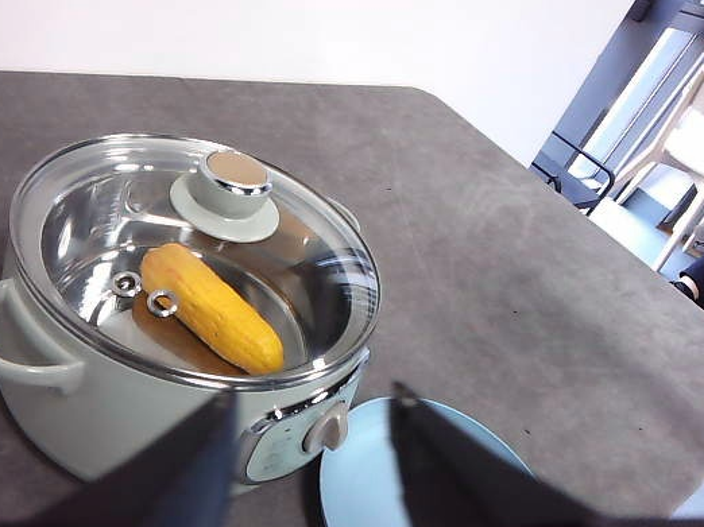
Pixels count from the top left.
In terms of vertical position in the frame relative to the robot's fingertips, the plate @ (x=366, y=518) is further down.
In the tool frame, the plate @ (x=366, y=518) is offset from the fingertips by 3.7 centimeters right, 24.2 centimeters down and 23.7 centimeters forward.
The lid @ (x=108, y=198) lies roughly 35.1 centimeters from the fingertips.
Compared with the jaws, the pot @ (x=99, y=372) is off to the left.
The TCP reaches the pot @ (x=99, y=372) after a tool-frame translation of 11.1 centimeters left, 8.4 centimeters down and 16.5 centimeters forward.
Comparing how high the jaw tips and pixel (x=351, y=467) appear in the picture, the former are higher.
